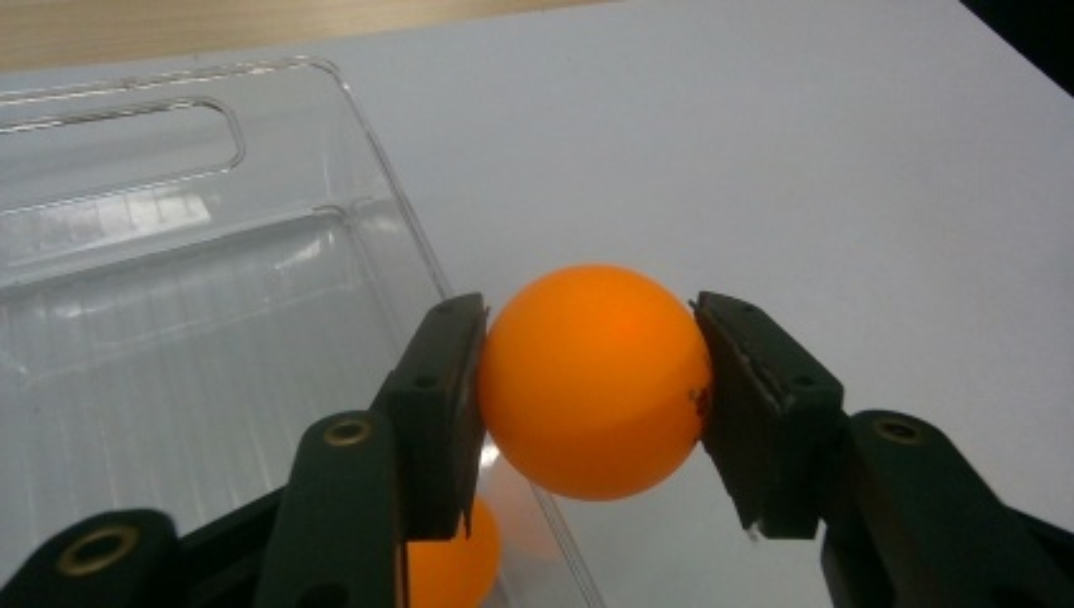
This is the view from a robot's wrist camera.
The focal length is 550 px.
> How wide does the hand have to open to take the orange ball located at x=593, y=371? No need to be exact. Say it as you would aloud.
Four centimetres.
